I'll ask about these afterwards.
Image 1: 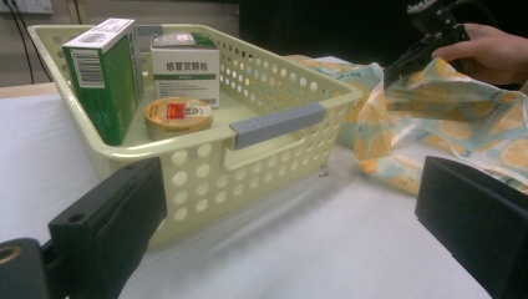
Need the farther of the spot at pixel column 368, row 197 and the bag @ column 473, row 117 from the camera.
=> The bag @ column 473, row 117
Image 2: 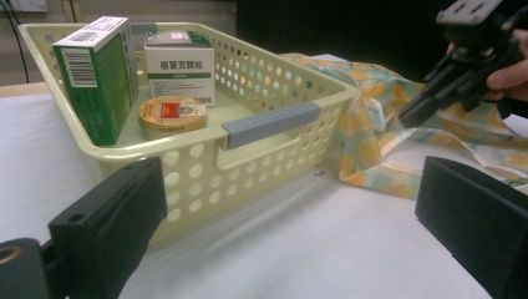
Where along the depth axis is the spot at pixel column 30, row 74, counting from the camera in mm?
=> About 1190 mm
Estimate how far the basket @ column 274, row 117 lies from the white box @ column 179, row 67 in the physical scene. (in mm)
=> About 190 mm
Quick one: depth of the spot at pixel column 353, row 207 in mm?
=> About 230 mm
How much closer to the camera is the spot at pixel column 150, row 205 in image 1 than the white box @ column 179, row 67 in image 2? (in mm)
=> 231 mm
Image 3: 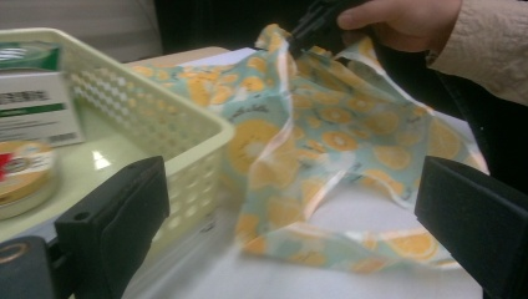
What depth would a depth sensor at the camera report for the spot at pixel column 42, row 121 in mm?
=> About 244 mm
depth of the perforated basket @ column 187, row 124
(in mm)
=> About 213 mm
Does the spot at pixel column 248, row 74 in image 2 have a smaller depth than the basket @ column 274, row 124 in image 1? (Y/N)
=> N
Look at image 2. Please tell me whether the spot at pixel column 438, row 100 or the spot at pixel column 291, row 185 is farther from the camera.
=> The spot at pixel column 438, row 100
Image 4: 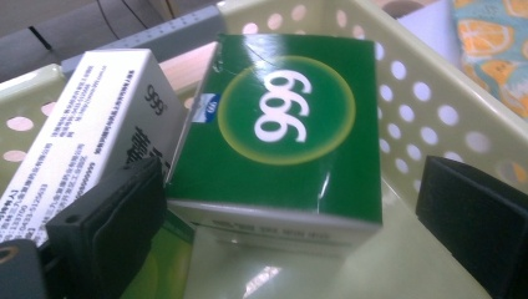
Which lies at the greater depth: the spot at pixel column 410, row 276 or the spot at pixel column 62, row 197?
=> The spot at pixel column 410, row 276
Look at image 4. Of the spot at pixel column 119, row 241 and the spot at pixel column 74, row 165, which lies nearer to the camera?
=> The spot at pixel column 119, row 241
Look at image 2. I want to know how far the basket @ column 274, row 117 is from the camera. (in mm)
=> About 169 mm
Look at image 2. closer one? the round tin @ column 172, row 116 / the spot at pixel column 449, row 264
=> The spot at pixel column 449, row 264
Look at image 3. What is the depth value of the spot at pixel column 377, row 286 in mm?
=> About 193 mm
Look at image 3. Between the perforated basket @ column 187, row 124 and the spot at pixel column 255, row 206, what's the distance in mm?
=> About 82 mm
